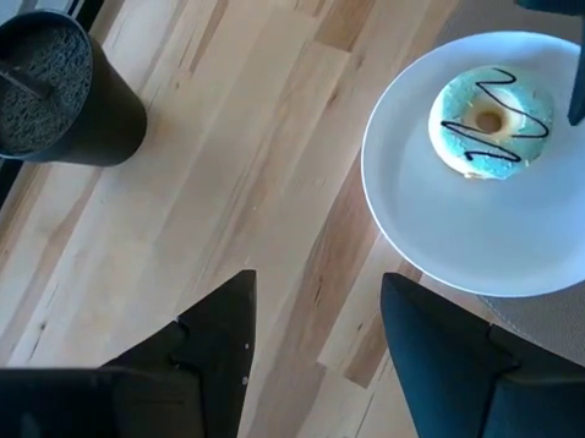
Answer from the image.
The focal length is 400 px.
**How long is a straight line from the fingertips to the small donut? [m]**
Something like 0.237 m.

